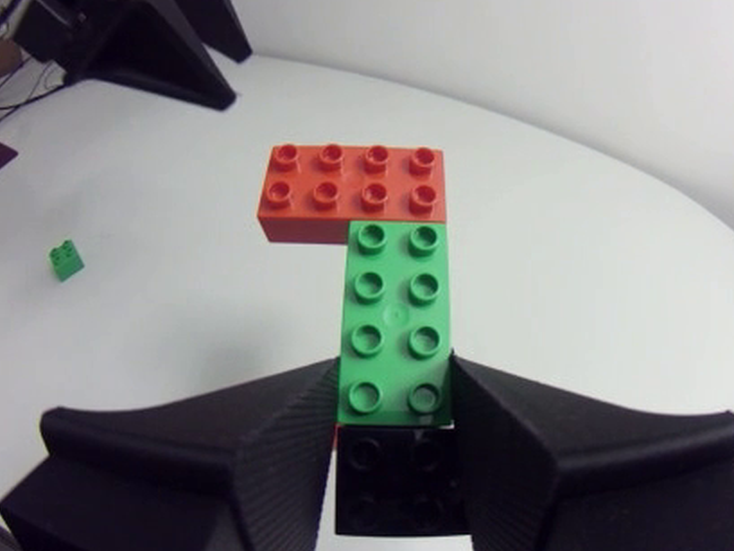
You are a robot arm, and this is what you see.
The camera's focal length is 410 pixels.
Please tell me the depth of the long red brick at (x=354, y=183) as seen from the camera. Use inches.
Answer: 5.6 inches.
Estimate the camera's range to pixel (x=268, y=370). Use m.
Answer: 0.299 meters.
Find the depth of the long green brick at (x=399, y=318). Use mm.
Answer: 122 millimeters.
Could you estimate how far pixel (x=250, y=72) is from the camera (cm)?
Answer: 71.5 centimeters.
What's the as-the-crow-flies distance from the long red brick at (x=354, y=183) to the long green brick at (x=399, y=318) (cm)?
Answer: 5.2 centimeters.
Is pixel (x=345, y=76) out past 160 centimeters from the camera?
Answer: No.
